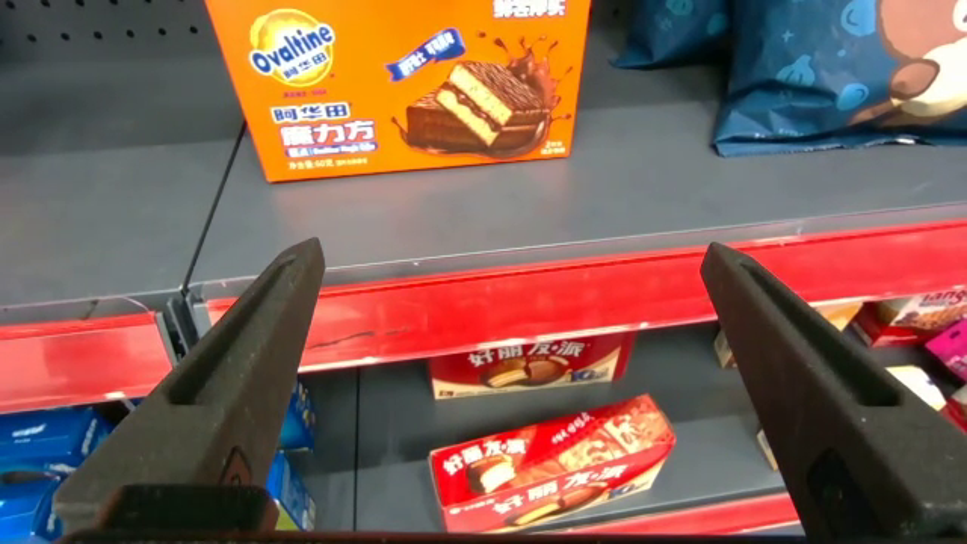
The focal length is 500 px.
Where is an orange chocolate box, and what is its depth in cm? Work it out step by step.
Pixel: (522, 476)
Endpoints: (439, 499), (675, 437)
Size in pixels = sqrt((675 - 439)^2 + (499 - 437)^2) = 244 px
Physical size: about 24.5 cm
Distance = focal length * physical size / size in pixels = 500 * 24.5 / 244 = 50.2 cm
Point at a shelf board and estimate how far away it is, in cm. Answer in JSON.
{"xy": [716, 470], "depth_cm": 58.9}
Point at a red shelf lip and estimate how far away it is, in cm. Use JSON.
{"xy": [88, 361], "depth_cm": 22.0}
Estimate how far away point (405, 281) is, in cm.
23.0
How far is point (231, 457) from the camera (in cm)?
7.5
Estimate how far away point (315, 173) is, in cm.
28.2
